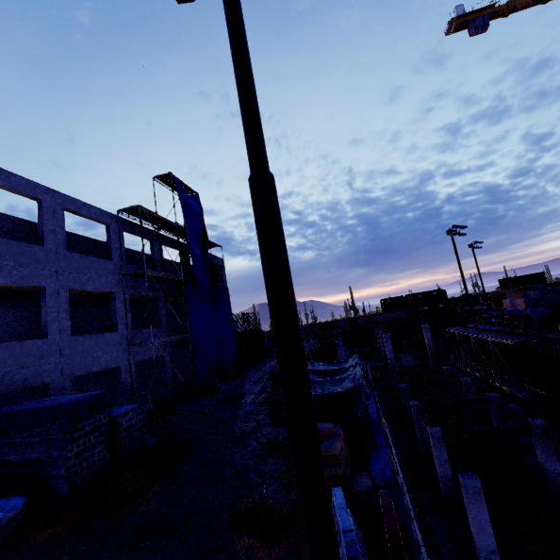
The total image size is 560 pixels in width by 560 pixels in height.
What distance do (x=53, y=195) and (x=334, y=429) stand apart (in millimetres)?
15638

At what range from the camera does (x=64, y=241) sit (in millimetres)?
14105

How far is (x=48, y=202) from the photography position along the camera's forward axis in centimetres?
1364

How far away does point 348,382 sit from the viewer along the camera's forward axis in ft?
33.8

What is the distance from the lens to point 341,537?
4670 millimetres

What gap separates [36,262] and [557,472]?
26.5 meters

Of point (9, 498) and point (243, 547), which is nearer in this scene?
point (243, 547)

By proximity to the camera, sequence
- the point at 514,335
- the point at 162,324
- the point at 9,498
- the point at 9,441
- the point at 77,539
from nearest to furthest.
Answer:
the point at 77,539
the point at 9,498
the point at 9,441
the point at 162,324
the point at 514,335

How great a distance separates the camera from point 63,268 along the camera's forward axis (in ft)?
45.3

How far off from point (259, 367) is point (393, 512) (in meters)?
25.2

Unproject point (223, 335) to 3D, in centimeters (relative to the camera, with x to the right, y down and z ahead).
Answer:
(-480, 467, 2561)

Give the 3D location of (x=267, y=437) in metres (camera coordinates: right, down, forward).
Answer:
(-0.45, 5.38, 10.42)

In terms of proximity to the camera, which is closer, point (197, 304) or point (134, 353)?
point (134, 353)

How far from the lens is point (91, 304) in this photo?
65.3ft

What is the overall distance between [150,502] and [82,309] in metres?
15.2

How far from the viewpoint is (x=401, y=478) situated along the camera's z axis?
186 inches

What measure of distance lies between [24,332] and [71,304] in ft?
10.6

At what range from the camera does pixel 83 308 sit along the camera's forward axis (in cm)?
1919

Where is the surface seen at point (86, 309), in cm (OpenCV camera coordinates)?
(-1261, 192, 1940)

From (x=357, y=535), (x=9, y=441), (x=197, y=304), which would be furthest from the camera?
(x=197, y=304)

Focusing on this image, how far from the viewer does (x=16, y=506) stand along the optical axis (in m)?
7.46

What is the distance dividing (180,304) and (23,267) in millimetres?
18865

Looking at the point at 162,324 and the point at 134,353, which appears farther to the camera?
the point at 162,324
